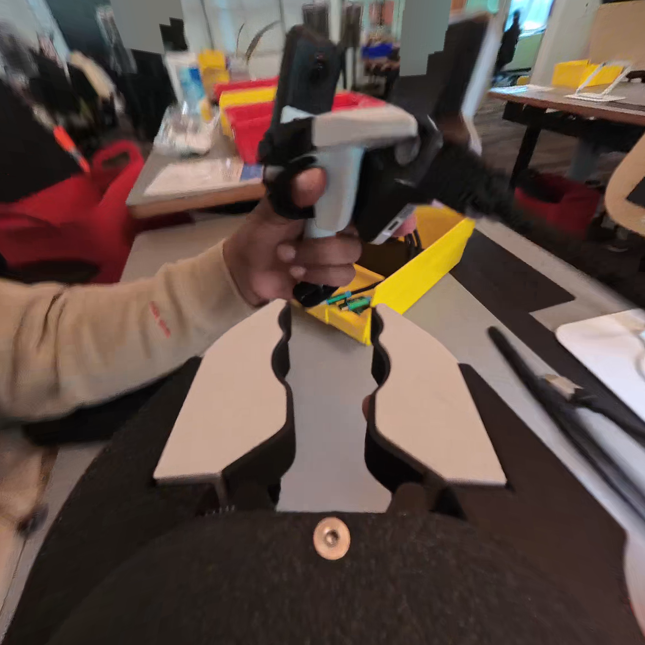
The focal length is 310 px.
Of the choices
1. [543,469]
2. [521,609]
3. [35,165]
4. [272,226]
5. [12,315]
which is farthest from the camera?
[35,165]

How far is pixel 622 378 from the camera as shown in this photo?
0.33 meters

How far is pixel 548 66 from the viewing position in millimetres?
3780

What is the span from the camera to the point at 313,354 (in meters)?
0.41

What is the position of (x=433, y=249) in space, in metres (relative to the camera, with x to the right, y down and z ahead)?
(0.149, -0.097, 0.403)

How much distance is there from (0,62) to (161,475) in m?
4.80

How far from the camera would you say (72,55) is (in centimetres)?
320.0

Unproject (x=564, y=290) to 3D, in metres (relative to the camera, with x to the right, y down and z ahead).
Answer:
(0.374, -0.049, 0.458)

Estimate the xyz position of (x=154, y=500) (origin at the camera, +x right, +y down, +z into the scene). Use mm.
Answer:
(-31, 33, 59)

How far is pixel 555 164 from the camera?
284.8 centimetres

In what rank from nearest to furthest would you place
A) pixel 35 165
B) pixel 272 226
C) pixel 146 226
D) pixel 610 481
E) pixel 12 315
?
1. pixel 272 226
2. pixel 610 481
3. pixel 12 315
4. pixel 146 226
5. pixel 35 165

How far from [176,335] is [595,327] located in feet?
1.67

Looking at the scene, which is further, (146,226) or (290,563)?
(146,226)

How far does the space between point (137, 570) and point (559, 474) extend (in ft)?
0.26

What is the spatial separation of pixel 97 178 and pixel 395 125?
47.84 inches

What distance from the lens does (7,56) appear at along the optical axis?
288.0 cm

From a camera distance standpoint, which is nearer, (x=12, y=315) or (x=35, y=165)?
(x=12, y=315)

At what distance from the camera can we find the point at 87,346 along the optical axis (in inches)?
11.49

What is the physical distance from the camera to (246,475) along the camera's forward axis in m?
0.07

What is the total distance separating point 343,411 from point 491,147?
4.19m

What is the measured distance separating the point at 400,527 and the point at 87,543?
2.07 inches

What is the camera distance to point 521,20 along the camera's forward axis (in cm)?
423.0

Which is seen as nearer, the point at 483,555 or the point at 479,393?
the point at 483,555
